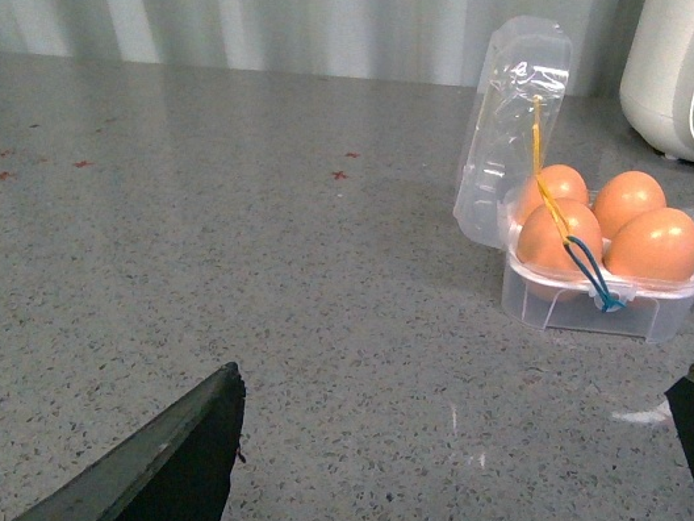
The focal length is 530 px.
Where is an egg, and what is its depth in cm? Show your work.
Pixel: (657, 245)
Edge pixels: (651, 279), (656, 210)
Size in pixels = √((656 − 651)² + (279 − 210)²) = 69 px
Physical size ≈ 3.5 cm
Distance from the camera = focal length × physical size ÷ size in pixels = 530 × 3.5 ÷ 69 = 26.9 cm
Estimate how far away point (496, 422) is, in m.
0.217
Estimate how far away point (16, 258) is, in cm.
30.2
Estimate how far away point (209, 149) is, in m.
0.466
